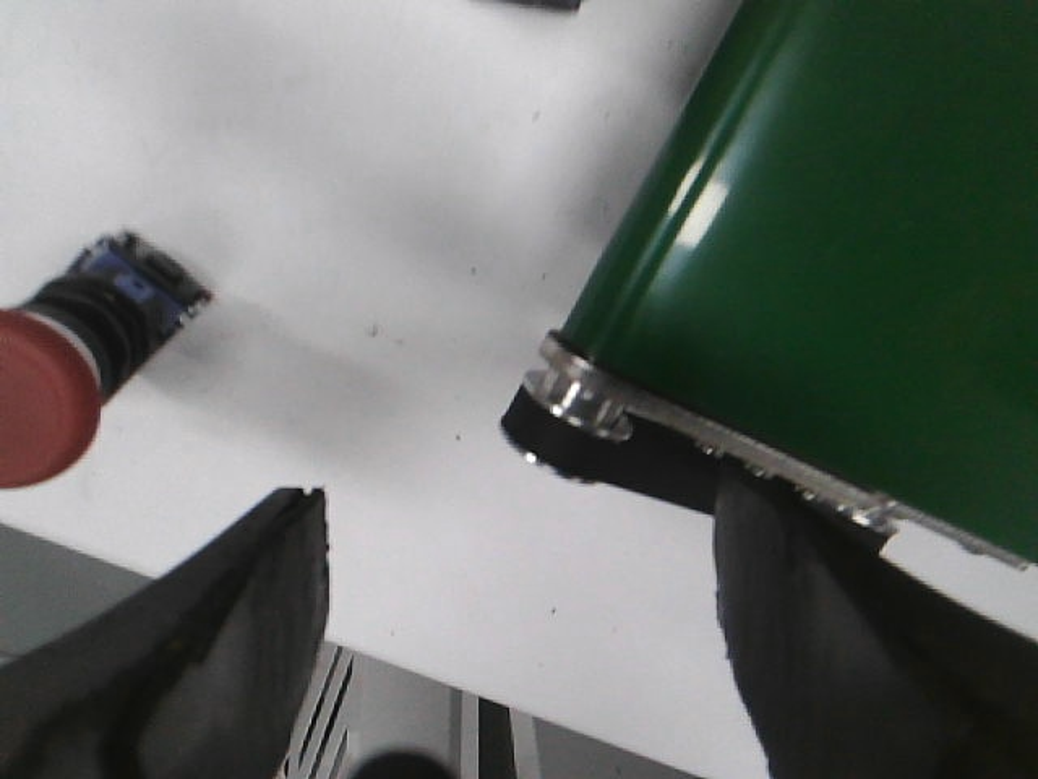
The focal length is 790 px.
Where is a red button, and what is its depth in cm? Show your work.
Pixel: (49, 388)
Edge pixels: (50, 328), (50, 476)
Span in pixels = 476 - 328 = 148 px
Real span: about 2.9 cm
Depth = focal length * real span / span in pixels = 790 * 2.9 / 148 = 15.5 cm
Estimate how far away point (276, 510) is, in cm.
10.5
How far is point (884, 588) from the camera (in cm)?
8.4
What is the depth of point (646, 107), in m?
0.220
